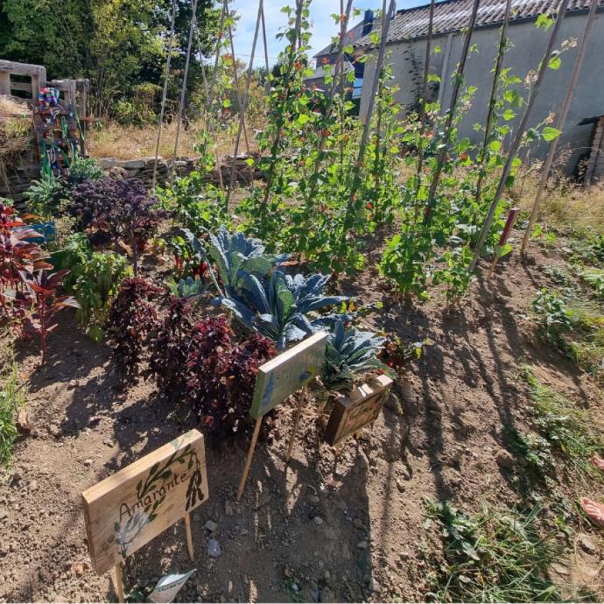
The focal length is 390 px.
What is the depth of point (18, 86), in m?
4.66
